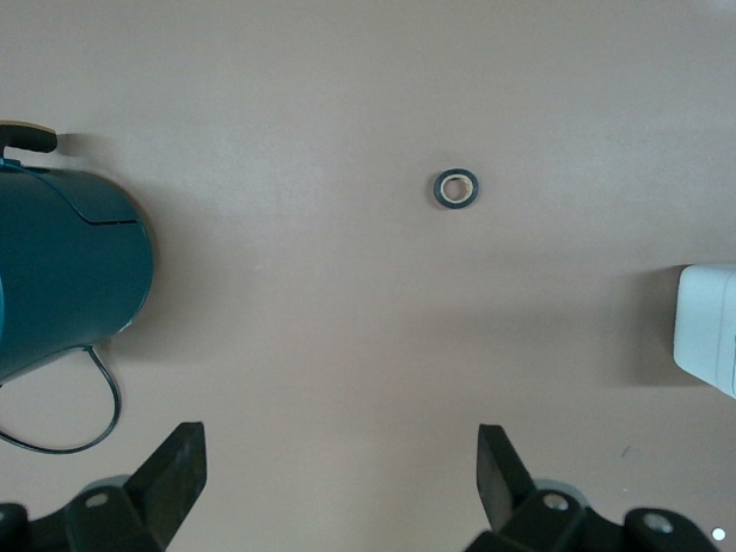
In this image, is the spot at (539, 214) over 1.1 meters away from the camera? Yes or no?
no
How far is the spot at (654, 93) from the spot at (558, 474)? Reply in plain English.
Straight line: 0.523 meters.
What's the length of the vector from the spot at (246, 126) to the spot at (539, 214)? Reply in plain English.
approx 0.395 meters
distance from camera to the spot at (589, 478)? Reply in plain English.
Close to 0.647 meters.
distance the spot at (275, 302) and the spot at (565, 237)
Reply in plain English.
That's roughly 0.394 meters.
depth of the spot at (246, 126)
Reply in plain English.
It's 0.595 meters away.
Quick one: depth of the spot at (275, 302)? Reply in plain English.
About 0.625 meters.
